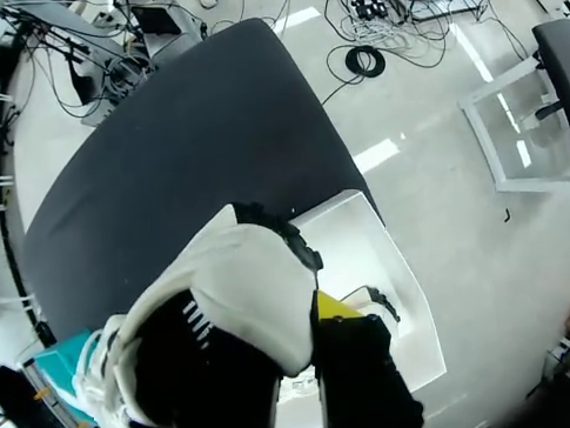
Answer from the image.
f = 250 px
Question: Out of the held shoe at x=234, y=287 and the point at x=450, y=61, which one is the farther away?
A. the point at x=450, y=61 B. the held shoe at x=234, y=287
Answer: A. the point at x=450, y=61

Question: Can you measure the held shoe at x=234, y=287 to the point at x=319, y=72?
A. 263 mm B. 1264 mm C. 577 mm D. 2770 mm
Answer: B. 1264 mm

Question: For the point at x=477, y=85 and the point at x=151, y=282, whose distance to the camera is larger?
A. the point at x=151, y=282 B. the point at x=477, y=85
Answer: B. the point at x=477, y=85

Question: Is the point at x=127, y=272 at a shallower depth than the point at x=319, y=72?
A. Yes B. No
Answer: A. Yes

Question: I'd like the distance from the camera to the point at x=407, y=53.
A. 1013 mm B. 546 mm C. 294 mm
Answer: A. 1013 mm

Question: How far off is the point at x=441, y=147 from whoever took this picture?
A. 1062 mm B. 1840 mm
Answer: A. 1062 mm

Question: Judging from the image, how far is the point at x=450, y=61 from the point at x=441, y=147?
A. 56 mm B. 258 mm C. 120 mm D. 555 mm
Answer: D. 555 mm

